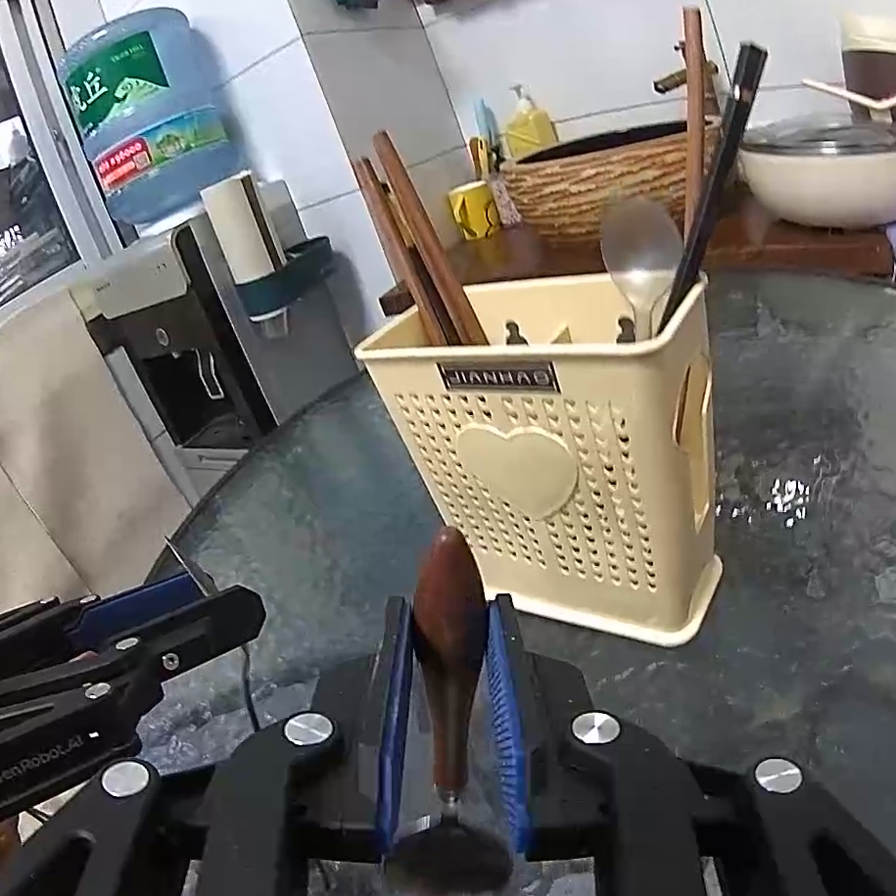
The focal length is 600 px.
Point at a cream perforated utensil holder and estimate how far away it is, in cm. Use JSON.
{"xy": [568, 449], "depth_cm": 22.5}
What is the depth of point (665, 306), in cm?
22.7
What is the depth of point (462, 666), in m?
0.112
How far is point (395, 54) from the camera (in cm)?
100.3
